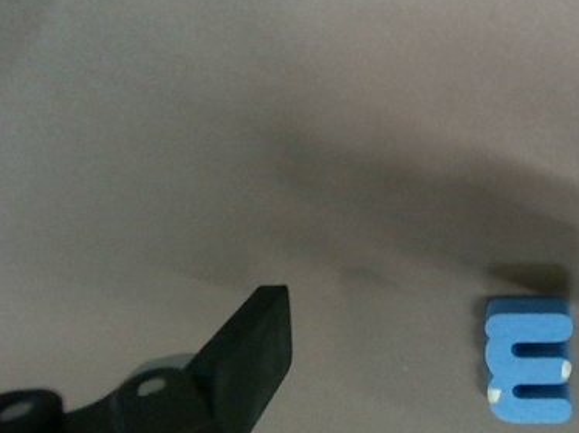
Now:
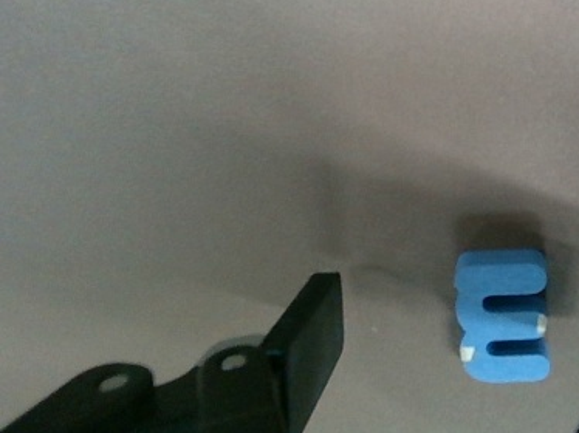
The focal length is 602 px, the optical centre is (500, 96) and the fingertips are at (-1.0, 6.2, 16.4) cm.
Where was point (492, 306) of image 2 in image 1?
[520, 352]
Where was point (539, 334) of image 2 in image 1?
[563, 380]
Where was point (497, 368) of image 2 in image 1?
[522, 410]
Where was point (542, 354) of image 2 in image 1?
[565, 399]
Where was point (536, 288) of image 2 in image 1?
[562, 336]
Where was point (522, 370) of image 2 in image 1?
[545, 412]
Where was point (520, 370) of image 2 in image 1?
[544, 412]
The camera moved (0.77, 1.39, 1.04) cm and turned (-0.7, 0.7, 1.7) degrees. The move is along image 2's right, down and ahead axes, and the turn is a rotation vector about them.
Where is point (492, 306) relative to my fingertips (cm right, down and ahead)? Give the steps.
Same point in image 1: (520, 352)
Lens distortion: small
Without the rotation = (520, 352) rotated by (0.7, -0.7, -1.7) degrees = (520, 343)
Shift in y = 343 − 306 = 37 px
Pixels from centre = 343 − 96 = 247 px
Depth = (focal length × move down − pixels from centre × move ahead) ÷ shift = (602 × 1.39 − 247 × 1.04) ÷ 37 = (836.78 − 256.88) ÷ 37 = 579.9 ÷ 37 = 15.7 cm
Right of the camera = (x − centre x) × depth ÷ focal length = (492 − 500) × 15.7 ÷ 602 = -0.2 cm
Down from the camera = (y − centre y) × depth ÷ focal length = (306 − 96) × 15.7 ÷ 602 = 5.5 cm
From the fingertips = (right, down, depth) − fingertips = (-0.2, 5.5, 15.7) − (-1.0, 6.2, 16.4) = (0.8, -0.7, -0.7) cm
Between the fingers? yes
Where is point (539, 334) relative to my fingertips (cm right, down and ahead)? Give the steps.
Same point in image 1: (563, 380)
Lens distortion: small
Without the rotation = (563, 380) rotated by (0.7, -0.7, -1.7) degrees = (563, 369)
Shift in y = 369 − 334 = 35 px
Pixels from centre = 369 − 96 = 273 px
Depth = (focal length × move down − pixels from centre × move ahead) ÷ shift = (602 × 1.39 − 273 × 1.04) ÷ 35 = (836.78 − 283.92) ÷ 35 = 552.86 ÷ 35 = 15.8 cm
Right of the camera = (x − centre x) × depth ÷ focal length = (539 − 500) × 15.8 ÷ 602 = 1.0 cm
Down from the camera = (y − centre y) × depth ÷ focal length = (334 − 96) × 15.8 ÷ 602 = 6.2 cm
From the fingertips = (right, down, depth) − fingertips = (1.0, 6.2, 15.8) − (-1.0, 6.2, 16.4) = (2.0, 0.0, -0.6) cm
Between the fingers? maybe
